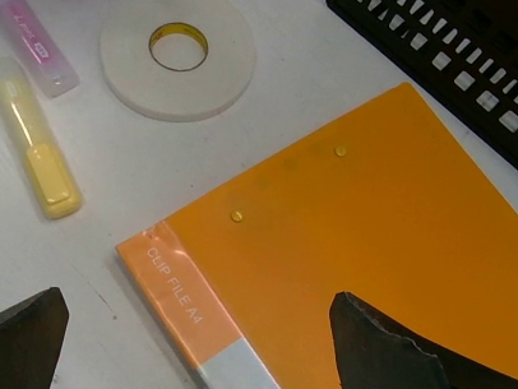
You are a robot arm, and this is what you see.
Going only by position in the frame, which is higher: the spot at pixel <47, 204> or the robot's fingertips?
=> the spot at pixel <47, 204>
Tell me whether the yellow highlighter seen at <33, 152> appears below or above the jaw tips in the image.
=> above
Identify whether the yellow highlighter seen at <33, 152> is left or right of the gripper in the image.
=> left
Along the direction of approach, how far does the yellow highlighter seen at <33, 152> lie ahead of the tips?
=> about 15.9 centimetres
